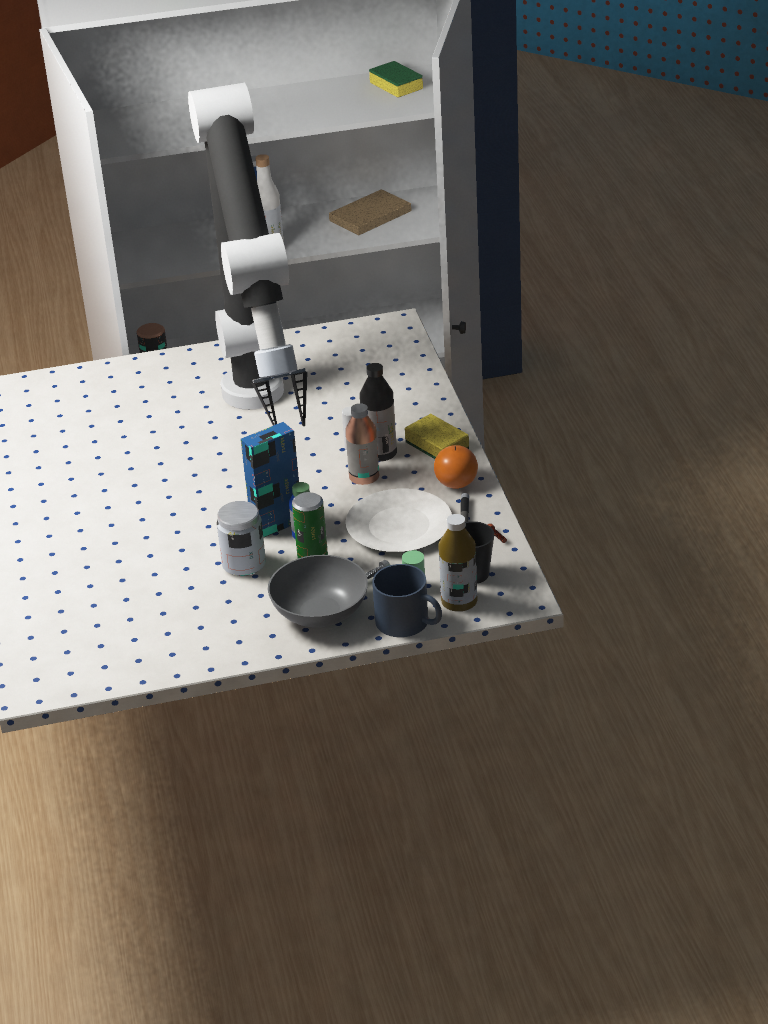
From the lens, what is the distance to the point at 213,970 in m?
3.709

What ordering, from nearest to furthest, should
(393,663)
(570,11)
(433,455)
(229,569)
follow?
(229,569) < (433,455) < (393,663) < (570,11)

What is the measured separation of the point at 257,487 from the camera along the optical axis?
3.510 m

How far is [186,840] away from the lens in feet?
13.069

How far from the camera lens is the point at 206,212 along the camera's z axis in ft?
15.570

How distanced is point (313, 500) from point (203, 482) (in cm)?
36.7

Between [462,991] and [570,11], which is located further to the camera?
[570,11]

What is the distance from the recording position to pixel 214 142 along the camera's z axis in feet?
11.726

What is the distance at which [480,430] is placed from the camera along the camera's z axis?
4879mm

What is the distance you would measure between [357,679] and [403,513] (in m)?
0.830

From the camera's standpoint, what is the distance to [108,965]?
12.246 feet

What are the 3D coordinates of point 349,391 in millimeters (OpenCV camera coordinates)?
(-67, -235, 3949)

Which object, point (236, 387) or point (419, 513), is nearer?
point (419, 513)

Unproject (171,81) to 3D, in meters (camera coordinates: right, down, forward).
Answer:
(-0.477, -0.967, 4.543)

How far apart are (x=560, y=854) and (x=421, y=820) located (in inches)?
11.31

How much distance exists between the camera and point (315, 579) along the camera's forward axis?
11.279 ft

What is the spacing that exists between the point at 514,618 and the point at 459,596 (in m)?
0.098

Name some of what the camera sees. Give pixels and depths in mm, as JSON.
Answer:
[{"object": "sponge", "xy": [434, 435], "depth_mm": 3748}, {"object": "plate", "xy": [398, 520], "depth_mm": 3589}]
